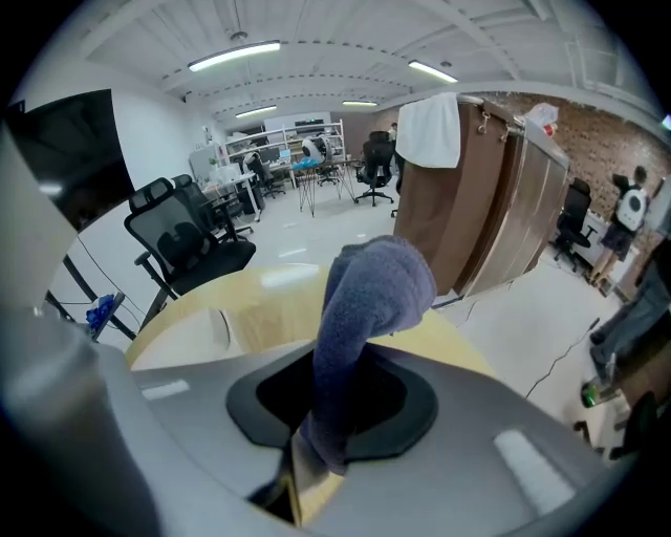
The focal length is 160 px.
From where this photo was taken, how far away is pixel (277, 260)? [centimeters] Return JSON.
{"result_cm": 156.6}
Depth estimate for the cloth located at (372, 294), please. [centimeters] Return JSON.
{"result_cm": 7.6}
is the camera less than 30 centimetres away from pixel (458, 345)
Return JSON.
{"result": true}
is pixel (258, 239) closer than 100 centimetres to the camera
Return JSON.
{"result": false}
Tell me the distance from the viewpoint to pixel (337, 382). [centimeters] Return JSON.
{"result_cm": 7.3}
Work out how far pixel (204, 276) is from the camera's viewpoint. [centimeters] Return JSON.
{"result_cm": 73.1}
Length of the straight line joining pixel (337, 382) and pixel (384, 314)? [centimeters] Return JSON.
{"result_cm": 4.5}
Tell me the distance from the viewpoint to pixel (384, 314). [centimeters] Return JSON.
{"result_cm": 7.8}
